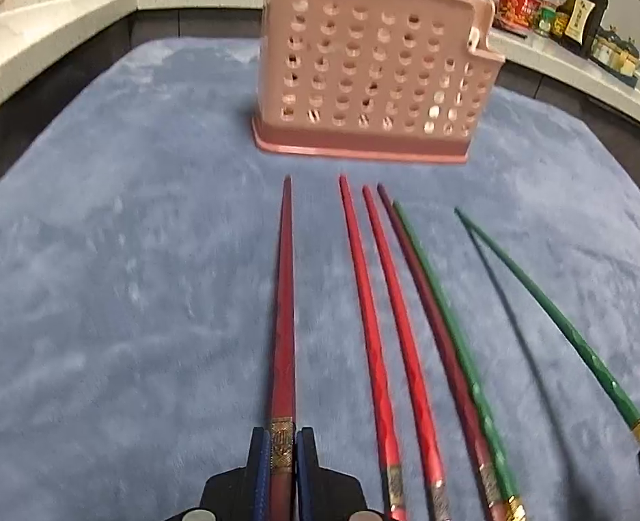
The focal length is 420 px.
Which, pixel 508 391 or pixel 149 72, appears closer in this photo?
pixel 508 391

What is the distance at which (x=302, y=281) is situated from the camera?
230mm

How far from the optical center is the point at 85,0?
0.539 meters

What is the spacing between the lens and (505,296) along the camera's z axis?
250 millimetres

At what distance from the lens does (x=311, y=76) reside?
0.275 metres

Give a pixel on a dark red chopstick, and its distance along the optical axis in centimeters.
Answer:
(283, 310), 20.4 centimeters

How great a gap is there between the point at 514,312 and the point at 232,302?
0.170m

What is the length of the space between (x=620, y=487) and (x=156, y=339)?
0.268m

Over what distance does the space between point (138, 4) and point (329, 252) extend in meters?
0.679

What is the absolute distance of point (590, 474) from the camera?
17.1cm

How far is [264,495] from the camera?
85 millimetres

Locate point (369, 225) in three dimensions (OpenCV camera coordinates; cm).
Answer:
(3.2, -2.3, 27.2)

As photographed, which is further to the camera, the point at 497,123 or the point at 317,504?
the point at 497,123

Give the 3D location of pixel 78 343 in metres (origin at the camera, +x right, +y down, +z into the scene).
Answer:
(-0.119, 0.038, 0.180)

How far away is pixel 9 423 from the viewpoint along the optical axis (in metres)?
0.143

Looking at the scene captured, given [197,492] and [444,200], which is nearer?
[197,492]

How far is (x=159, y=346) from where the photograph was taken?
18.7 centimetres

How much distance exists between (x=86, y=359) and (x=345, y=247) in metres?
0.158
